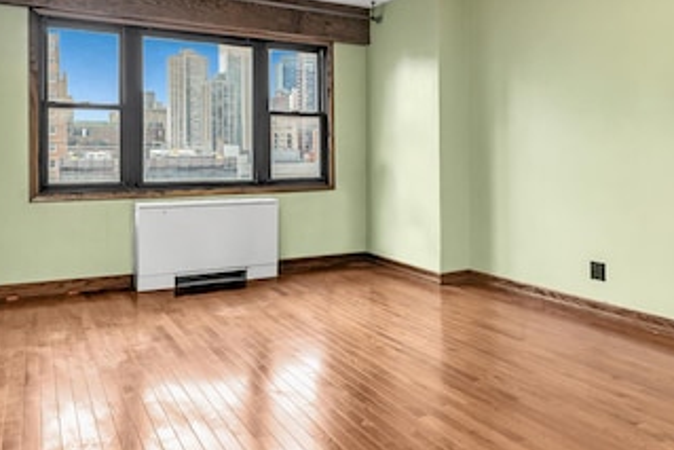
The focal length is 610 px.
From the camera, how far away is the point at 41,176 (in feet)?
16.7

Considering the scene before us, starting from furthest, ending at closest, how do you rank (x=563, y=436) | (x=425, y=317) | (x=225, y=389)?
(x=425, y=317)
(x=225, y=389)
(x=563, y=436)

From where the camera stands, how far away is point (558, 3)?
417cm

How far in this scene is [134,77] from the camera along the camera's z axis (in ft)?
17.3

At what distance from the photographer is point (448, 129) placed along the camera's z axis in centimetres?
509

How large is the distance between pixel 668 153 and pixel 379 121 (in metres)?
2.99

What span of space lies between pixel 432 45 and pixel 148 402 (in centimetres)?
357

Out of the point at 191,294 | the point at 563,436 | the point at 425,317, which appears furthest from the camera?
the point at 191,294

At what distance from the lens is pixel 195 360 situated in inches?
138

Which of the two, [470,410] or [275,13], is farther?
[275,13]

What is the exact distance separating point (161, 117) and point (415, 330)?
2.98 metres

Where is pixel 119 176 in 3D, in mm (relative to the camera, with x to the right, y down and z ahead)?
(-1775, -423, 5349)

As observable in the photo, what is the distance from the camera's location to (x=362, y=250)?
627cm

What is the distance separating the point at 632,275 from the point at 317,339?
203 centimetres

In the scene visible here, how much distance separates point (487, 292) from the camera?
488cm

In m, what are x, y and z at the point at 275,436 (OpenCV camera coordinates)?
(-0.22, 0.82, 2.53)

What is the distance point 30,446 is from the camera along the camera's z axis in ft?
8.36

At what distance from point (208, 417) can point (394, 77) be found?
3.82 m

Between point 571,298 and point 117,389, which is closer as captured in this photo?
point 117,389

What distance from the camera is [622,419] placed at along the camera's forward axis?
8.23ft

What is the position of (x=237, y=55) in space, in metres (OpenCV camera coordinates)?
(-0.89, -1.57, 5.72)

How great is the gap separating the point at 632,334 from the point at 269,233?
10.4 feet

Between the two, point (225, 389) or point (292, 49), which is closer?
point (225, 389)
